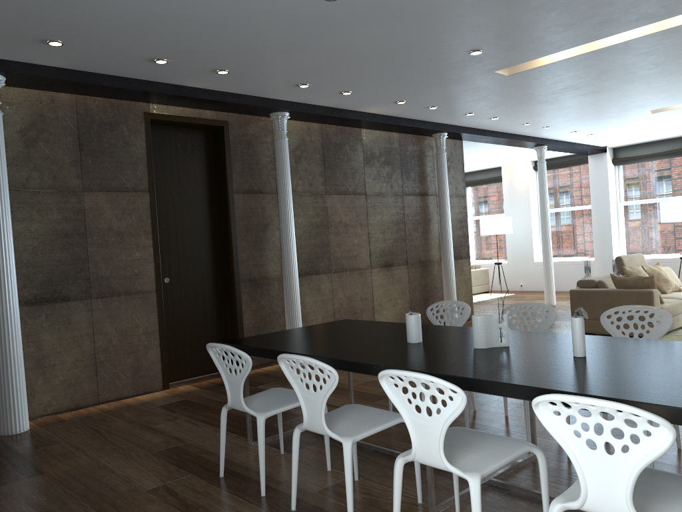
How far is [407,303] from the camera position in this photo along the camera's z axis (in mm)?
8497

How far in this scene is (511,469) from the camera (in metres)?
3.33

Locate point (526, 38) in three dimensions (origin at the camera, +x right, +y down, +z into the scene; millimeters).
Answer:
(1588, -1862, 5056)

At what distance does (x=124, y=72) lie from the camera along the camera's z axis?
5.23m

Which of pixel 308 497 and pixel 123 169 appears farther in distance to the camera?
pixel 123 169

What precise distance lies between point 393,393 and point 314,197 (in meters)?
5.14

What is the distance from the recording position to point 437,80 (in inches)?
244

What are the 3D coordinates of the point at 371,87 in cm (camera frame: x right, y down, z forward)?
(33, -179, 628)

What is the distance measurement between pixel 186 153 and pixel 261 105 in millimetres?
981

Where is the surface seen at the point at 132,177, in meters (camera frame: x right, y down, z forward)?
(-2.06, -0.78, 5.82)

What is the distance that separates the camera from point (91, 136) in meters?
5.57

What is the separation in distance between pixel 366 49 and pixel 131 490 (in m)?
3.80

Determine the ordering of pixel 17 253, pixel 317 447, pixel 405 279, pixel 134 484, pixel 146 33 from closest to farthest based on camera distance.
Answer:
pixel 134 484 → pixel 317 447 → pixel 146 33 → pixel 17 253 → pixel 405 279

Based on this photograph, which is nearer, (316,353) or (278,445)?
(316,353)

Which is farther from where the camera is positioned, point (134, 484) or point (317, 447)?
point (317, 447)

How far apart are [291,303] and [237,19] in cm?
337

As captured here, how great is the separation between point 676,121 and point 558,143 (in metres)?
1.90

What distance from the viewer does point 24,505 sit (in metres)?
3.32

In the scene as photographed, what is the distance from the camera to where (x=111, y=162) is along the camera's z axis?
5.69 meters

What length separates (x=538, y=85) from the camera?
667 centimetres

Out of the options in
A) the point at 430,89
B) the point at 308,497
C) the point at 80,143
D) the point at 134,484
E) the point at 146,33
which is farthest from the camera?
the point at 430,89

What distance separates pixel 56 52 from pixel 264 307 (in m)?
3.38

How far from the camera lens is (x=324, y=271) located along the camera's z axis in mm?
7460
